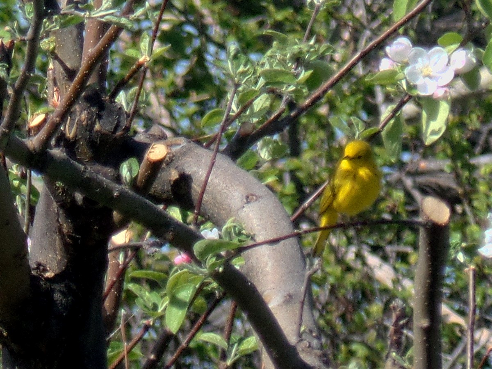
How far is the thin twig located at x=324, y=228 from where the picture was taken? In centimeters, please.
Approx. 97.5 centimeters.

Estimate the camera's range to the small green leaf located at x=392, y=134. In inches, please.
Approx. 44.0 inches.

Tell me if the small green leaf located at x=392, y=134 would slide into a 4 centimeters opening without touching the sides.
Yes.

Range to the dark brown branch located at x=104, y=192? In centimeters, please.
Approx. 92.1 centimeters.

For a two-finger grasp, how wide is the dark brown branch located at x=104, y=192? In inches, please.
Approx. 0.8 inches.

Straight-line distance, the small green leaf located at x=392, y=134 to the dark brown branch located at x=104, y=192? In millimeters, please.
Approx. 348 millimeters.

